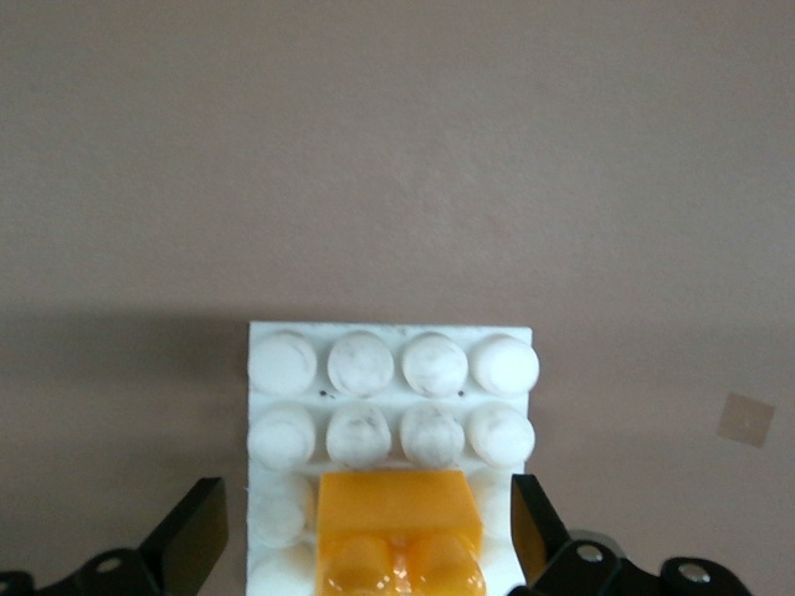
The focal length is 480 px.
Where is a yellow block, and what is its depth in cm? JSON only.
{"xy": [401, 537], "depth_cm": 17.2}
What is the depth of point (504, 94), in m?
0.221
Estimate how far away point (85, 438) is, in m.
0.209
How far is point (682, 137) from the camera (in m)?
0.233
